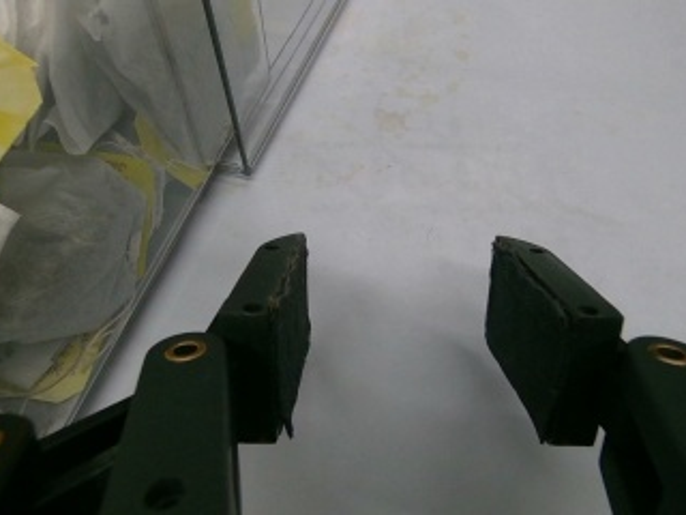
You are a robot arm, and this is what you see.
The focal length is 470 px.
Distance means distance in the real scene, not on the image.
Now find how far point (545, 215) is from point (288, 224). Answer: Somewhere around 77mm.
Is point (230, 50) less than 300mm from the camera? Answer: Yes.
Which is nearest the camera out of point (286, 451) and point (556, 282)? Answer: I'd say point (556, 282).
